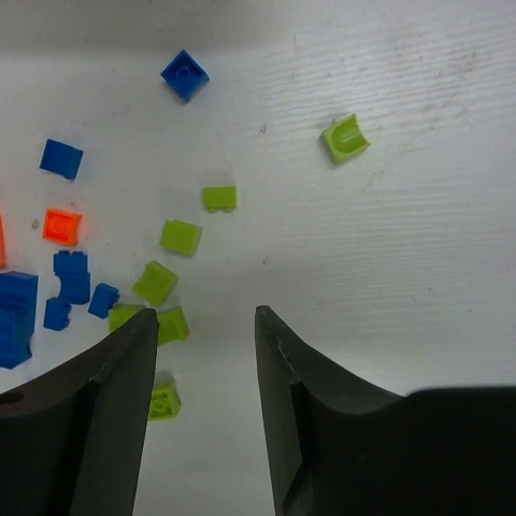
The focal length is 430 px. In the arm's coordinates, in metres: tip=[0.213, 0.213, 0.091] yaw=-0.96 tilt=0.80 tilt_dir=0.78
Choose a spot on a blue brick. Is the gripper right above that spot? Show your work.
Blue brick: pixel (183, 74)
Going straight down, the gripper lands at: (234, 287)
Gap right in the image ≈ -0.020 m
Gap up in the image ≈ 0.102 m
Image right, in the arm's axes = (cos(yaw), sin(yaw)) = (cos(-0.96), sin(-0.96)) = (0.574, -0.819)
Image up, in the arm's axes = (-sin(yaw), cos(yaw)) = (0.819, 0.574)
Move = gap right * image right + gap up * image up = -0.020 * (0.574, -0.819) + 0.102 * (0.819, 0.574) = (0.072, 0.075) m
Goal = tip + move = (0.213, 0.213) + (0.072, 0.075) = (0.285, 0.288) m
Length of the move = sqrt(0.072^2 + 0.075^2) = 0.104 m
Lined up (within 0.02 m)? 0.104 >= 0.02, so no
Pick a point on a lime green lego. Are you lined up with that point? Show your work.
Lime green lego: pixel (345, 142)
Going straight down, the gripper lands at: (234, 287)
Gap right in the image ≈ 0.053 m
Gap up in the image ≈ 0.068 m
Image right, in the arm's axes = (cos(yaw), sin(yaw)) = (cos(-0.96), sin(-0.96)) = (0.574, -0.819)
Image up, in the arm's axes = (-sin(yaw), cos(yaw)) = (0.819, 0.574)
Move = gap right * image right + gap up * image up = 0.053 * (0.574, -0.819) + 0.068 * (0.819, 0.574) = (0.086, -0.004) m
Goal = tip + move = (0.213, 0.213) + (0.086, -0.004) = (0.299, 0.209) m
Length of the move = sqrt(0.086^2 + (-0.004)^2) = 0.086 m
Lined up (within 0.02 m)? 0.086 >= 0.02, so no
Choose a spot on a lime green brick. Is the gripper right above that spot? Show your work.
Lime green brick: pixel (157, 280)
Going straight down, the gripper lands at: (234, 287)
Gap right in the image ≈ -0.037 m
Gap up in the image ≈ 0.005 m
Image right, in the arm's axes = (cos(yaw), sin(yaw)) = (cos(-0.96), sin(-0.96)) = (0.574, -0.819)
Image up, in the arm's axes = (-sin(yaw), cos(yaw)) = (0.819, 0.574)
Move = gap right * image right + gap up * image up = -0.037 * (0.574, -0.819) + 0.005 * (0.819, 0.574) = (-0.017, 0.033) m
Goal = tip + move = (0.213, 0.213) + (-0.017, 0.033) = (0.196, 0.246) m
Length of the move = sqrt((-0.017)^2 + 0.033^2) = 0.037 m
Lined up (within 0.02 m)? 0.037 >= 0.02, so no
